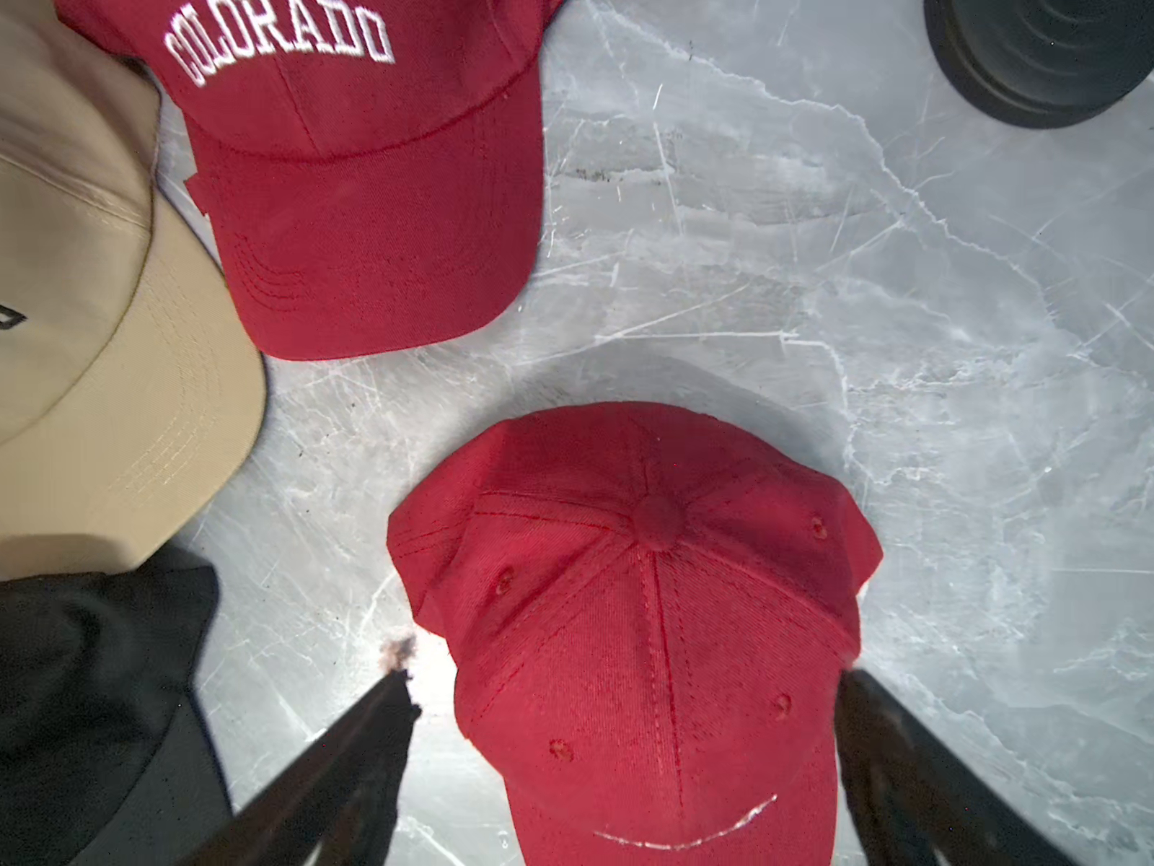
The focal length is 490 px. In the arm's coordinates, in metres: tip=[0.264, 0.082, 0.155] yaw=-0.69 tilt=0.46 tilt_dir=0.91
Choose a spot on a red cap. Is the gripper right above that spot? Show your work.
Red cap: at (636, 569)
Going straight down, the gripper lands at: (629, 601)
Error right in the image: about 0.002 m
Error up in the image: about 0.008 m
Image right, in the arm's axes = (cos(yaw), sin(yaw)) = (cos(-0.69), sin(-0.69)) = (0.771, -0.637)
Image up, in the arm's axes = (-sin(yaw), cos(yaw)) = (0.637, 0.771)
Move = error right * image right + error up * image up = 0.002 * (0.771, -0.637) + 0.008 * (0.637, 0.771) = (0.007, 0.005) m
Goal = tip + move = (0.264, 0.082) + (0.007, 0.005) = (0.271, 0.087) m
Length of the move = sqrt(0.007^2 + 0.005^2) = 0.009 m
Lined up (within 0.02 m)? 0.009 < 0.02, so yes
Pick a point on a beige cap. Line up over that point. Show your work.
Beige cap: at (102, 359)
Going straight down, the gripper lands at: (629, 601)
Error right in the image: about -0.247 m
Error up in the image: about 0.076 m
Image right, in the arm's axes = (cos(yaw), sin(yaw)) = (cos(-0.69), sin(-0.69)) = (0.771, -0.637)
Image up, in the arm's axes = (-sin(yaw), cos(yaw)) = (0.637, 0.771)
Move = error right * image right + error up * image up = -0.247 * (0.771, -0.637) + 0.076 * (0.637, 0.771) = (-0.142, 0.216) m
Goal = tip + move = (0.264, 0.082) + (-0.142, 0.216) = (0.122, 0.298) m
Length of the move = sqrt((-0.142)^2 + 0.216^2) = 0.258 m
Lined up before the move (within 0.02 m)? 0.258 >= 0.02, so no
